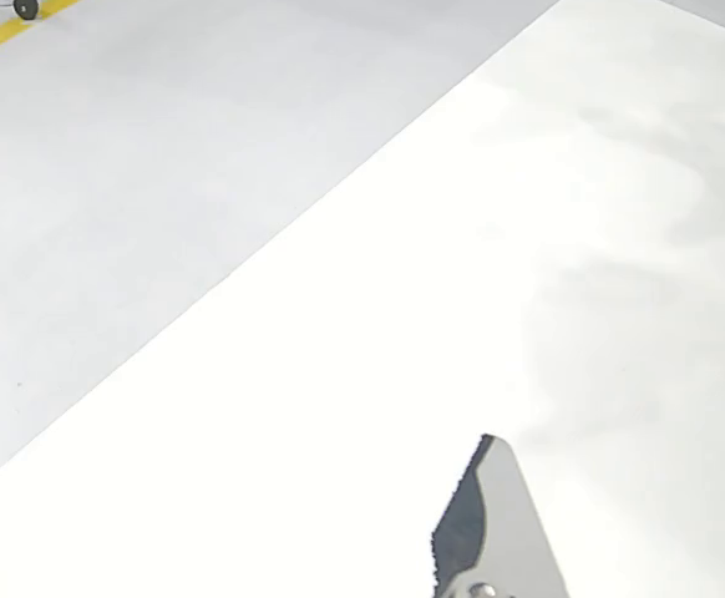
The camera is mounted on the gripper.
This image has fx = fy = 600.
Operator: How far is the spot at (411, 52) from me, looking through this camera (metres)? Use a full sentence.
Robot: Along the camera's viewing axis, the spot at (411, 52) is 1.78 meters out.
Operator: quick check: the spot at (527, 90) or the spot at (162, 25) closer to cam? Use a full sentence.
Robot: Of the spot at (162, 25) and the spot at (527, 90), the one nearer the lens is the spot at (527, 90).
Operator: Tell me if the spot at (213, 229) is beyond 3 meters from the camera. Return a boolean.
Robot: False
